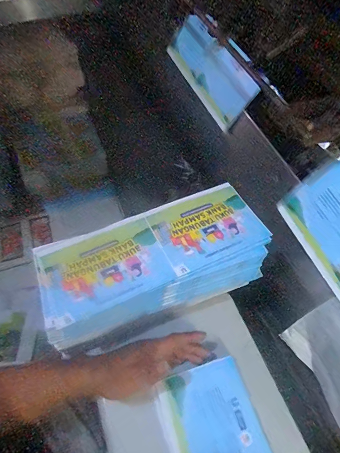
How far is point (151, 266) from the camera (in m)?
0.423
